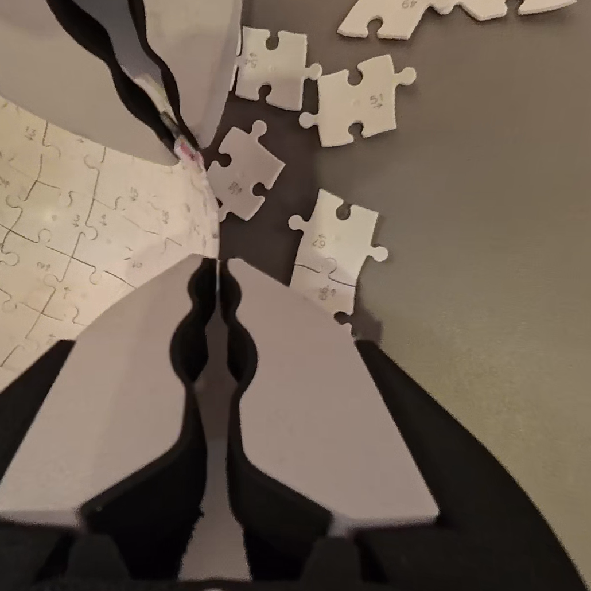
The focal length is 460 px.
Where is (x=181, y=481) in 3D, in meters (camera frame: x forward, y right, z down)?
(0.067, -0.018, 0.028)

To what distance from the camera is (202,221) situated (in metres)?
0.15

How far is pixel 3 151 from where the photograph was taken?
0.530 feet

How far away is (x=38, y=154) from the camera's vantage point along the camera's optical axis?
167 millimetres

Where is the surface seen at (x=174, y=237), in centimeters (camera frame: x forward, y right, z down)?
(17.6, -5.0, -2.3)

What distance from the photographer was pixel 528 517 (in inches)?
2.73

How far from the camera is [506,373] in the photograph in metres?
0.18

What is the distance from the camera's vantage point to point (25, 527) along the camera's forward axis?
56 millimetres

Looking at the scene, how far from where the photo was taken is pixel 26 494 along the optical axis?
0.193 ft

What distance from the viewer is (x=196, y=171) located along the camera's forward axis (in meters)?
0.14

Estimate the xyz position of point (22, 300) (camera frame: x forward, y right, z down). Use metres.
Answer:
(0.173, -0.114, 0.002)

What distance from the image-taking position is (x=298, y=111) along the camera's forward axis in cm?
18.2
